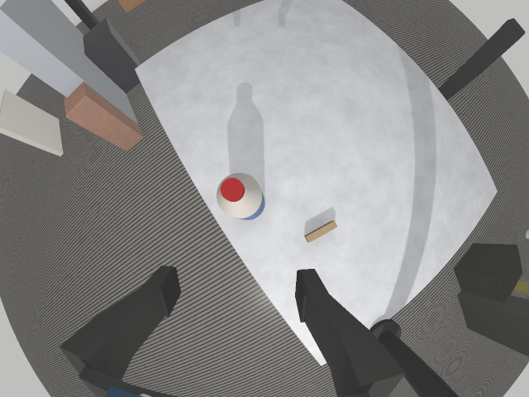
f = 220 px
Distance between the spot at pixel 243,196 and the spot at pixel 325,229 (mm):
199 mm
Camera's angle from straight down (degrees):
8 deg
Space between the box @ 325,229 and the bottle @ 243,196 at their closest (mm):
98 mm
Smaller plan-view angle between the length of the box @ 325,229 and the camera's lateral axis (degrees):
27 deg
